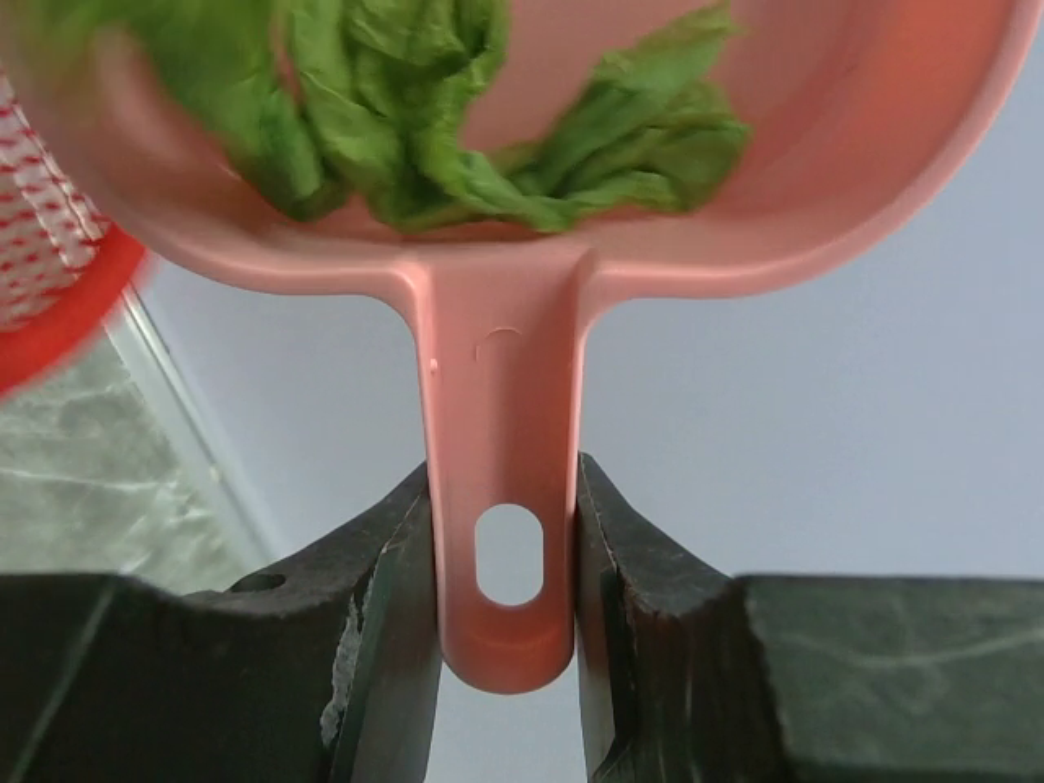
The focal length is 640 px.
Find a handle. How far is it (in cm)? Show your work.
Pixel: (495, 318)
Edges: (429, 466), (576, 466)
Span in pixels = 576 - 429 = 147 px
Physical span ~ 2.6 cm
Depth = focal length * physical span / span in pixels = 640 * 2.6 / 147 = 11.3 cm
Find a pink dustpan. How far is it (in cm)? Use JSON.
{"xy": [868, 97], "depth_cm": 10.5}
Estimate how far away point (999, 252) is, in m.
0.32
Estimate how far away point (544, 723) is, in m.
0.51
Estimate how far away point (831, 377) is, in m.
0.37
